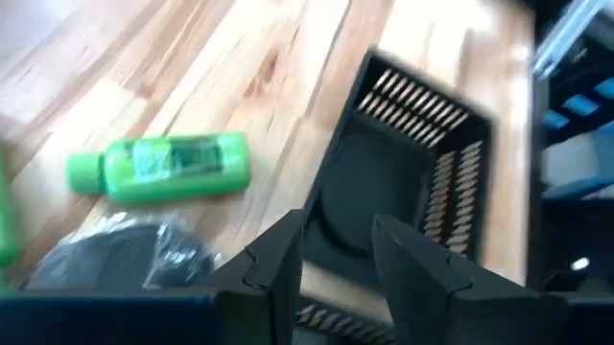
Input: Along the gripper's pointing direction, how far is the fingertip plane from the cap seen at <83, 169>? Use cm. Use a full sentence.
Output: The forward offset of the cap seen at <83, 169> from the gripper's fingertips along the approach axis is 6.3 cm.
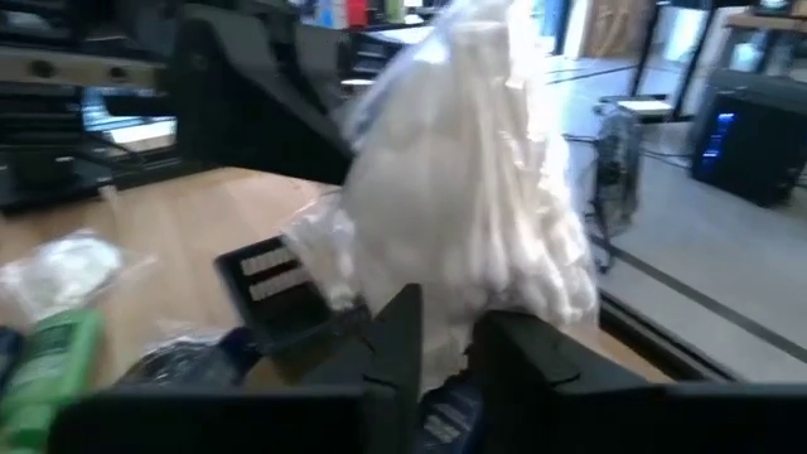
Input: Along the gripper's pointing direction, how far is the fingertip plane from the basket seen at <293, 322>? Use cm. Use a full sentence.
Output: The forward offset of the basket seen at <293, 322> from the gripper's fingertips along the approach axis is 17.6 cm.
